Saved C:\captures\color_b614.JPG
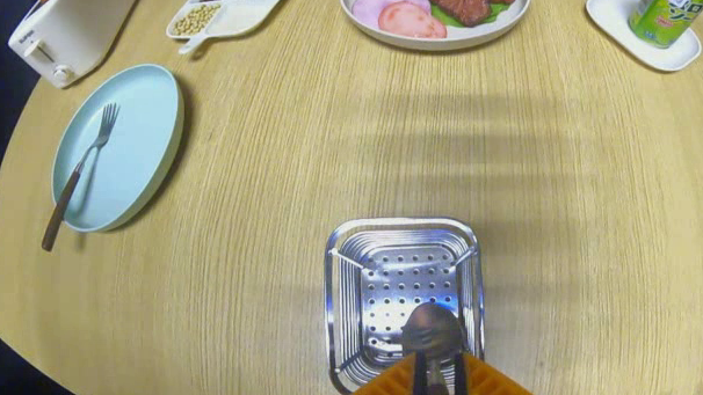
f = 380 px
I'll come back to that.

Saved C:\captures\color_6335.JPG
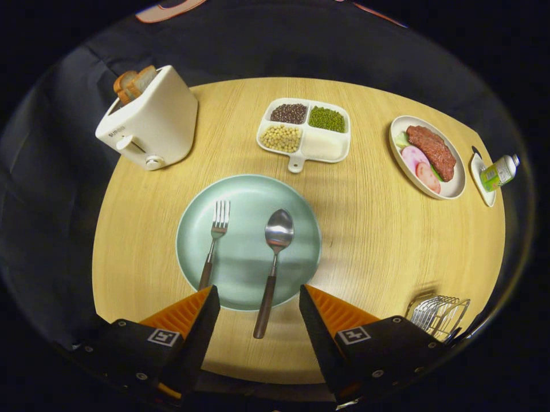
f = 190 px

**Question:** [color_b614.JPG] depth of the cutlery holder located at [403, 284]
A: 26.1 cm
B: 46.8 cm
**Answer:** A

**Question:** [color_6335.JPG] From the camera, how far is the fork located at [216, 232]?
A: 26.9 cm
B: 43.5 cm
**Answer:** A

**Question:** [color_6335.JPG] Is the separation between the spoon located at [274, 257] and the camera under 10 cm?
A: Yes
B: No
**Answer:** B

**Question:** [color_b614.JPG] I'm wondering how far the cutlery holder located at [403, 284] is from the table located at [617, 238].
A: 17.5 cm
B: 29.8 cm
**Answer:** A

